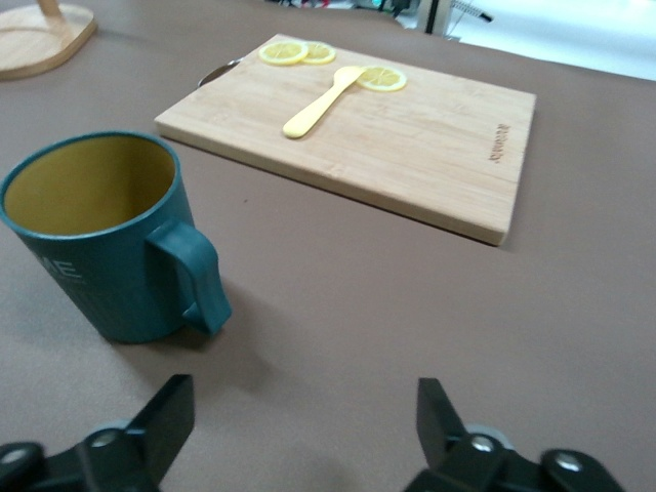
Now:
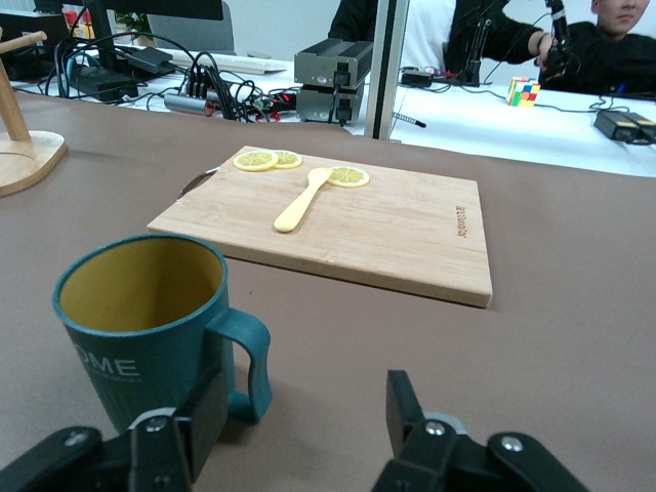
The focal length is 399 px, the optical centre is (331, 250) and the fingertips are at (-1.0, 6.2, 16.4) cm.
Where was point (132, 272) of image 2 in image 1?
[97, 170]
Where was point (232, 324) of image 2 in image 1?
[172, 238]
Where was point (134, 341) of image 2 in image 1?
[66, 245]
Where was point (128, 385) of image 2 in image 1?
[75, 285]
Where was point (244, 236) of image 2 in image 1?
[249, 139]
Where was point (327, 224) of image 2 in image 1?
[342, 133]
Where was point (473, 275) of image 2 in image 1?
[491, 207]
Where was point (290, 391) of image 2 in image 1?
[260, 306]
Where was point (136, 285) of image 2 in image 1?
[103, 185]
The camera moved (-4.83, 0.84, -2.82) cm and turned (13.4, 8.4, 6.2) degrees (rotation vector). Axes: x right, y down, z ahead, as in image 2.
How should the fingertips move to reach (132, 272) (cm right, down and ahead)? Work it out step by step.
Same point in image 1: (97, 170)
Lens distortion: small
With the camera's turn undone = (97, 170) rotated by (-13.4, -8.4, -6.2) degrees = (11, 292)
Disparity in x = 11 - 132 = -121 px
Pixels from centre = 11 - 331 = -320 px
Depth = (focal length · move right - pixels from centre · move ahead) / disparity = (399 · (-4.83) - (-320) · (-2.82)) / (-121) = (-1927.17 - 902.4) / (-121) = -2829.57 / (-121) = 23.4 cm
Right of the camera = (x - centre x) · depth / focal length = (132 - 331) · 23.4 / 399 = -11.7 cm
Down from the camera = (y - centre y) · depth / focal length = (272 - 250) · 23.4 / 399 = 1.3 cm
From the fingertips = (right, down, depth) - fingertips = (-11.7, 1.3, 23.4) - (-1.0, 6.2, 16.4) = (-10.7, -4.9, 7.0) cm
Is that point where the fingertips would close? no
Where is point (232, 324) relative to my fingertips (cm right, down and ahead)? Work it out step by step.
Same point in image 1: (172, 238)
Lens distortion: small
With the camera's turn undone = (172, 238) rotated by (-13.4, -8.4, -6.2) degrees = (99, 358)
Disparity in x = 99 - 232 = -133 px
Pixels from centre = 99 - 331 = -232 px
Depth = (focal length · move right - pixels from centre · move ahead) / disparity = (399 · (-4.83) - (-232) · (-2.82)) / (-133) = (-1927.17 - 654.24) / (-133) = -2581.41 / (-133) = 19.4 cm
Right of the camera = (x - centre x) · depth / focal length = (232 - 331) · 19.4 / 399 = -4.8 cm
Down from the camera = (y - centre y) · depth / focal length = (324 - 250) · 19.4 / 399 = 3.6 cm
From the fingertips = (right, down, depth) - fingertips = (-4.8, 3.6, 19.4) - (-1.0, 6.2, 16.4) = (-3.8, -2.6, 3.0) cm
Is that point where the fingertips would close? no
